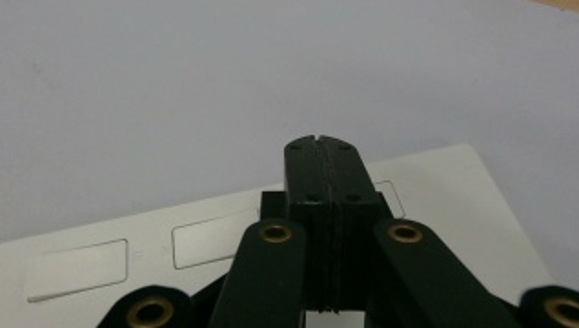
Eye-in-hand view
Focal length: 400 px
How much farther the spot at (425, 64) is than the spot at (337, 303) from the camera: 11.5cm.
From the viewpoint of this photo, the spot at (70, 144) is 17.7cm away.
The camera's distance to the spot at (62, 317) comes out to 11.4cm.
